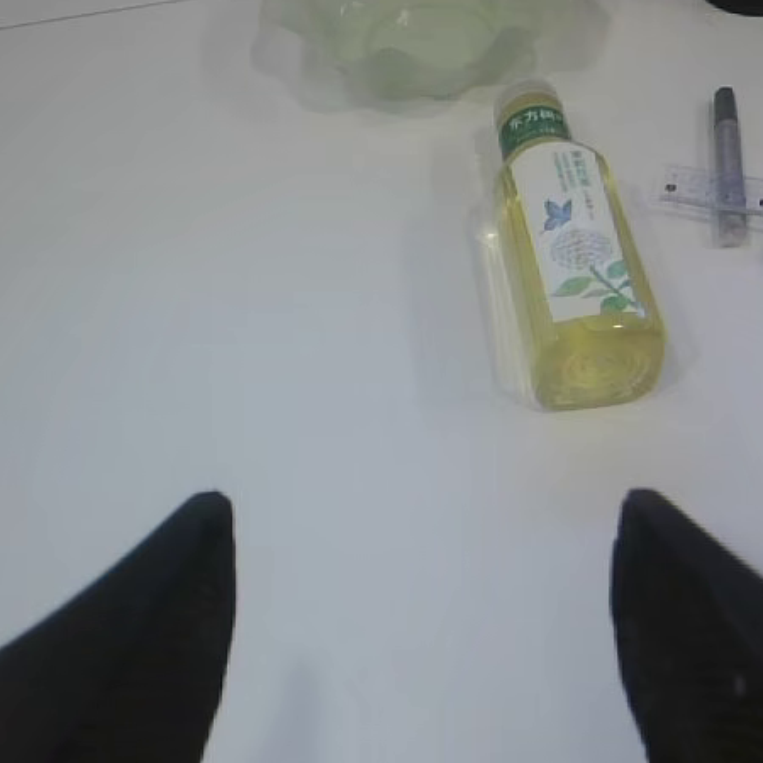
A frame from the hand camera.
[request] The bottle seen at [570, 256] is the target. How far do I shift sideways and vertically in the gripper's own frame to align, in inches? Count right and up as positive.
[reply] [2.9, -1.4]
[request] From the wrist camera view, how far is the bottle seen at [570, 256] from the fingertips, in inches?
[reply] 11.4
